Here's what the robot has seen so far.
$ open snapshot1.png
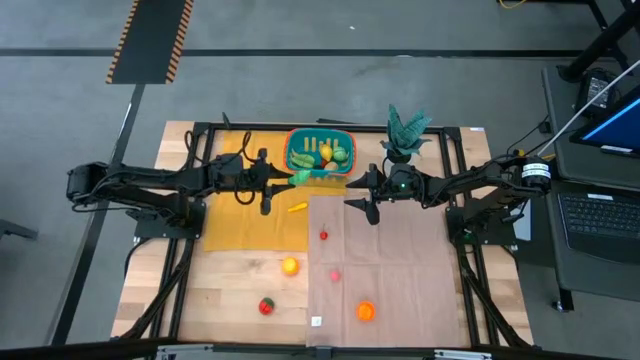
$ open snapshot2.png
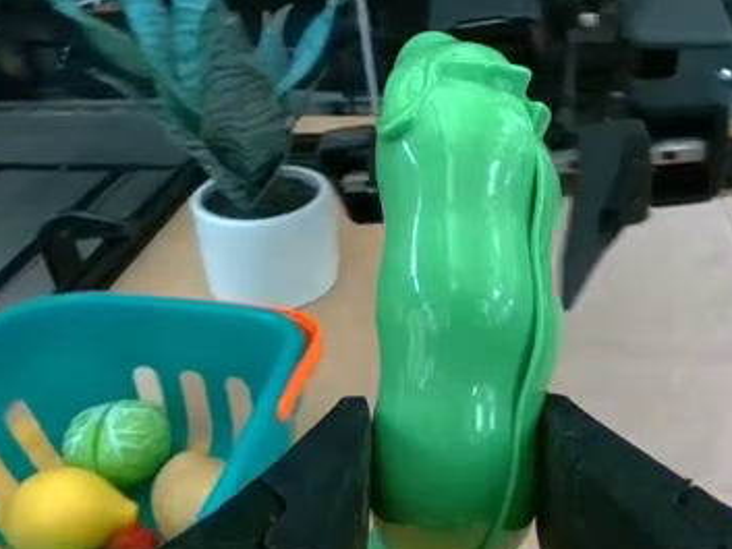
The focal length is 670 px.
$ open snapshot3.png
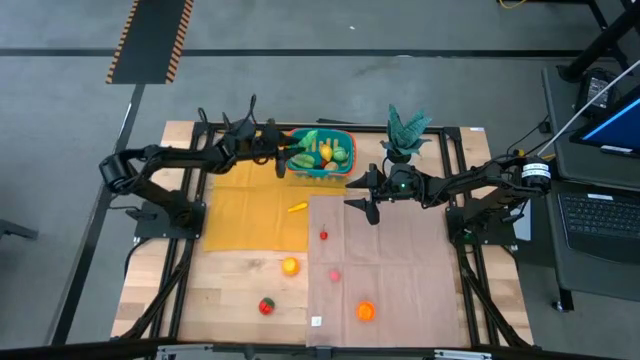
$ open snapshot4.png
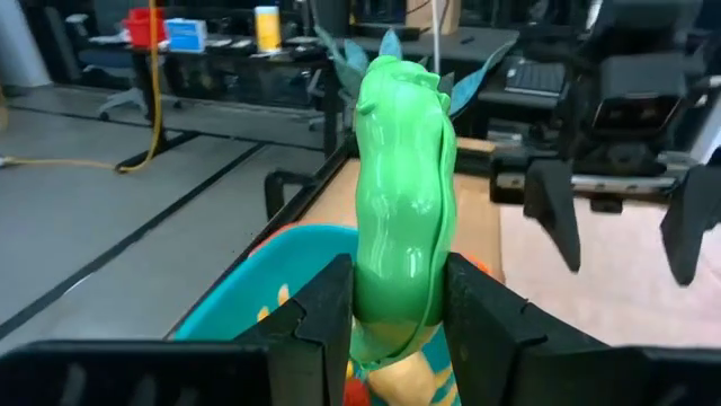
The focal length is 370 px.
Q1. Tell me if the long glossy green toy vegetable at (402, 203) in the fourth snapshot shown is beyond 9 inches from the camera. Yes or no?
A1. no

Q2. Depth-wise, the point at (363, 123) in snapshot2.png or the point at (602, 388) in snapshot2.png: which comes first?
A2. the point at (602, 388) in snapshot2.png

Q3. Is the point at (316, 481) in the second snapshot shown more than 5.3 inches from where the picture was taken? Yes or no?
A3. no

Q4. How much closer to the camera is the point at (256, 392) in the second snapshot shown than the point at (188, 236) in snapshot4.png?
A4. 58.5 inches

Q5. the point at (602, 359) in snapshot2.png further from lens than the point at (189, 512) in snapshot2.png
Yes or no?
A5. yes

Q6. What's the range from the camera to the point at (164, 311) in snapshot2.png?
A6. 13.3 inches

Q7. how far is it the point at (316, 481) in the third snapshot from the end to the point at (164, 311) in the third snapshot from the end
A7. 11.1 inches

